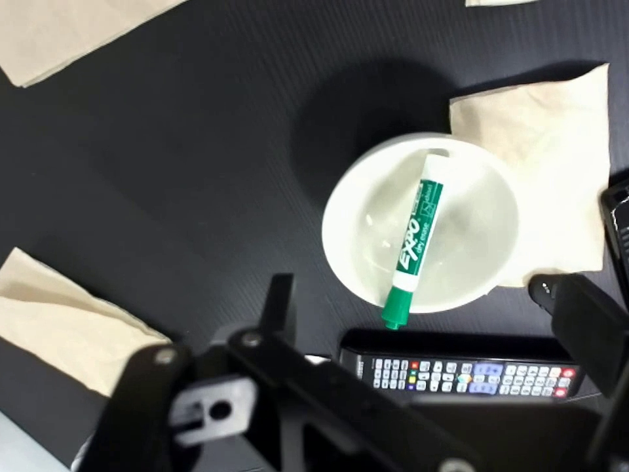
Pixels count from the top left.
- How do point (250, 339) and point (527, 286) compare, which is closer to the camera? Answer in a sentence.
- Out of point (250, 339) and point (527, 286), closest to the camera is point (250, 339).
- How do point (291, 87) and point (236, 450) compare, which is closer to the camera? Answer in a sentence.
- Out of point (291, 87) and point (236, 450), closest to the camera is point (291, 87).
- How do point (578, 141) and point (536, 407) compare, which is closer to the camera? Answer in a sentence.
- Out of point (578, 141) and point (536, 407), closest to the camera is point (536, 407).
